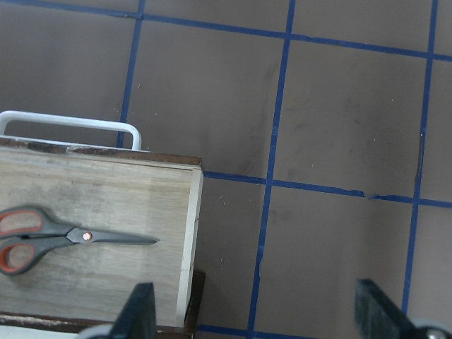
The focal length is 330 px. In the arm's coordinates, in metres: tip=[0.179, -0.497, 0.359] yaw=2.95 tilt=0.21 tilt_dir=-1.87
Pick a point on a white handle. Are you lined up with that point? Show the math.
White handle: pixel (8, 116)
Going straight down, the gripper lands at: (232, 231)
Error right in the picture ~ -0.255 m
Error up in the picture ~ 0.146 m
Picture right, in the arm's axes = (cos(yaw), sin(yaw)) = (cos(2.95), sin(2.95)) = (-0.982, 0.190)
Picture up, in the arm's axes = (-sin(yaw), cos(yaw)) = (-0.190, -0.982)
Move = error right * picture right + error up * picture up = -0.255 * (-0.982, 0.190) + 0.146 * (-0.190, -0.982) = (0.223, -0.192) m
Goal = tip + move = (0.179, -0.497) + (0.223, -0.192) = (0.402, -0.689) m
Length of the move = sqrt(0.223**2 + (-0.192)**2) = 0.294 m
Lined up (within 0.02 m)? 0.294 >= 0.02, so no
